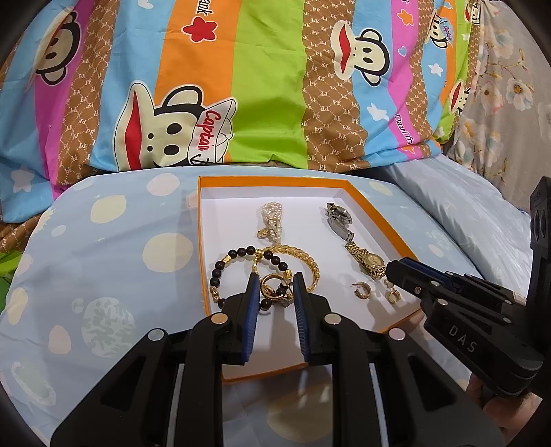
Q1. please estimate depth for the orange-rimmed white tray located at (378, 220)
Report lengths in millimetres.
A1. Roughly 239 mm

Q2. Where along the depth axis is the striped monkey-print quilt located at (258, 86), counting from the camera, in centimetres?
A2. Roughly 31.7 cm

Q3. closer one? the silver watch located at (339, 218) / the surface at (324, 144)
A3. The silver watch located at (339, 218)

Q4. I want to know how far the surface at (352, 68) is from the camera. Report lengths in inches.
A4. Roughly 15.4 in

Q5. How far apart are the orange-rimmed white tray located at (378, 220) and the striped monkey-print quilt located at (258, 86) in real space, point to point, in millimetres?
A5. Roughly 297 mm

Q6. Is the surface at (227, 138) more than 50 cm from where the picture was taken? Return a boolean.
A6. False

